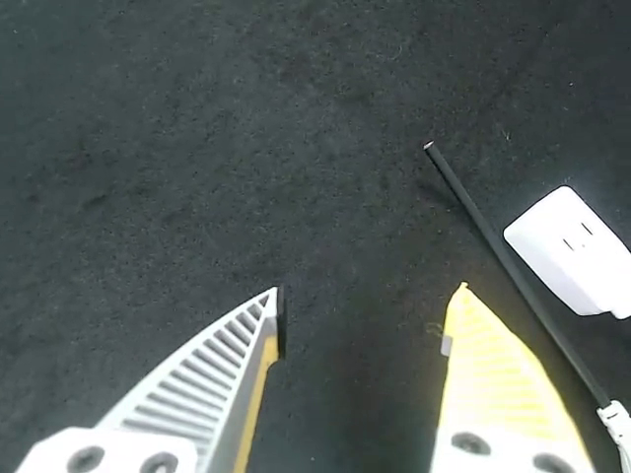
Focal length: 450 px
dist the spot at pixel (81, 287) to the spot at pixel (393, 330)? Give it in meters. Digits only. 0.127
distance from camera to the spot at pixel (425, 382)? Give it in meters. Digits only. 0.179
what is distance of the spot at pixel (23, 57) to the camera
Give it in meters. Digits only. 0.210
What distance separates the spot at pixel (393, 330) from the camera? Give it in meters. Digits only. 0.184
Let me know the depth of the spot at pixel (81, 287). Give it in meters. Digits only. 0.180
